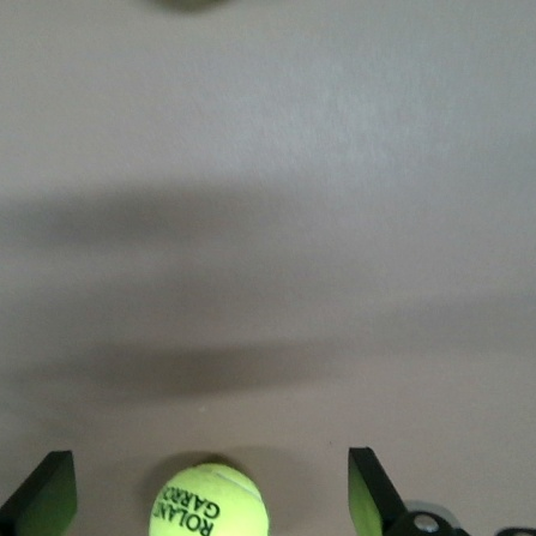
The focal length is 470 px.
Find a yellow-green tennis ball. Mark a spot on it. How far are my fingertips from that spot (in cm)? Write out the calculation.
Where the fingertips would meet: at (211, 458), depth ≈ 16.4 cm
Yellow-green tennis ball: at (209, 522), depth ≈ 24.2 cm
Ahead = object depth - fingertip depth = 24.2 - 16.4 = 7.8 cm
Right of the fingertips ≈ -0.7 cm
Down from the fingertips ≈ 6.2 cm
Straight-line distance = √(ahead² + right² + down²) = √(7.8² + (-0.7)² + 6.2²) = 10.0 cm
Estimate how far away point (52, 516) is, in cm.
13.1
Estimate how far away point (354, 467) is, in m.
0.139
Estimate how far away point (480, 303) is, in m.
0.268
